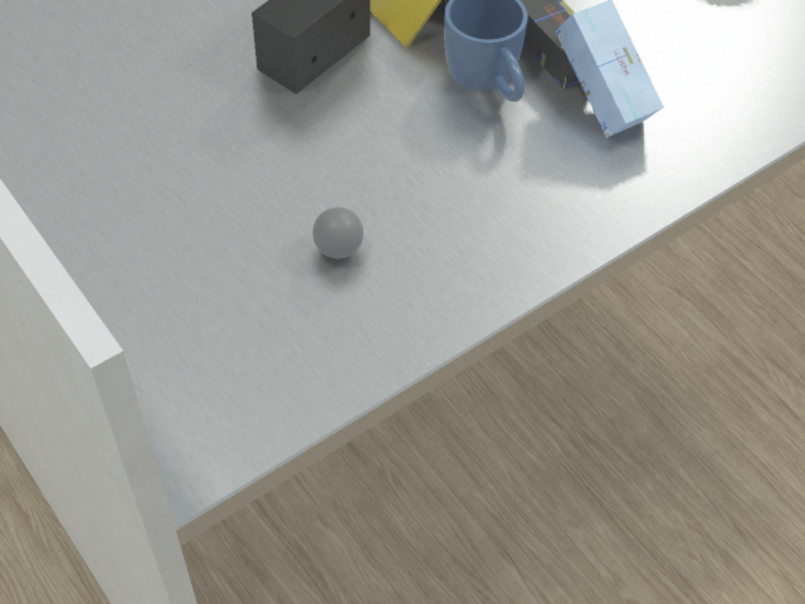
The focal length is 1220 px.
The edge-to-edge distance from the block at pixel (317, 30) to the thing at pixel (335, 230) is 167mm.
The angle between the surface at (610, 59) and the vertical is 61°.
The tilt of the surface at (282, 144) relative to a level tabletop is 0°.
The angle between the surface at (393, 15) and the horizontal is 48°.
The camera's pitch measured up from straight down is 36°.
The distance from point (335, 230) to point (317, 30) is 222mm.
